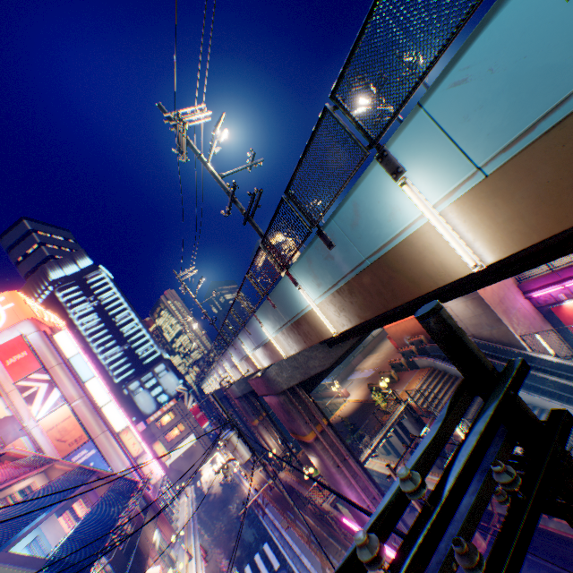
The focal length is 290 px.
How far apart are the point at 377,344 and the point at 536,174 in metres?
40.1

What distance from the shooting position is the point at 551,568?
1430 centimetres

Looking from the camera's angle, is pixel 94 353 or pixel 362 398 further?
pixel 94 353

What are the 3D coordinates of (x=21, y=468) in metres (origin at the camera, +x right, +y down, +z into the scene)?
(-19.54, 13.41, 21.09)

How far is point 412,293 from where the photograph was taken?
595 centimetres

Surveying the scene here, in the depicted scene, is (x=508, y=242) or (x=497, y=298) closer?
(x=508, y=242)

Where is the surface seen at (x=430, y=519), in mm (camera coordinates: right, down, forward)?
(694, 1126, 1384)

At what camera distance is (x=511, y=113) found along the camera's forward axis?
3.39m

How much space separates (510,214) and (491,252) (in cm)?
65

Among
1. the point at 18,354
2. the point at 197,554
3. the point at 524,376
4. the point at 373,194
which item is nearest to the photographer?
the point at 524,376

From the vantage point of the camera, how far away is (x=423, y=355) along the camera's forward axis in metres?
24.8

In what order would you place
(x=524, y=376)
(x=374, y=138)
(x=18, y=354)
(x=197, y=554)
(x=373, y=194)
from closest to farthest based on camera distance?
(x=524, y=376) → (x=374, y=138) → (x=373, y=194) → (x=197, y=554) → (x=18, y=354)

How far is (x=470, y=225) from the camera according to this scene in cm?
441

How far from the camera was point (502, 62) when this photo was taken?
3227mm

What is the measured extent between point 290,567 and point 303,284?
1725 cm

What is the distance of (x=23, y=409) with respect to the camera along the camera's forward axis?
2925 centimetres

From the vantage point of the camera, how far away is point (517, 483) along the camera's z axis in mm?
1585

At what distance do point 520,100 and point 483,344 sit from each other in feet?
84.7

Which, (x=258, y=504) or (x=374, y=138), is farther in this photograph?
(x=258, y=504)

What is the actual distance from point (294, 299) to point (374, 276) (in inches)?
152

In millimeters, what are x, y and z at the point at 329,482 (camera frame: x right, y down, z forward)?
(2579, 11864, 17375)

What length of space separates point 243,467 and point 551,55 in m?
41.1

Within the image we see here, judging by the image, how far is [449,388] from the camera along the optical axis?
22031 mm
